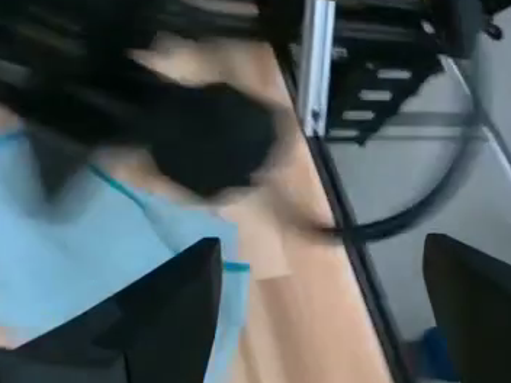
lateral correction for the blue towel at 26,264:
left
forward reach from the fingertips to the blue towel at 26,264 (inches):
5.8
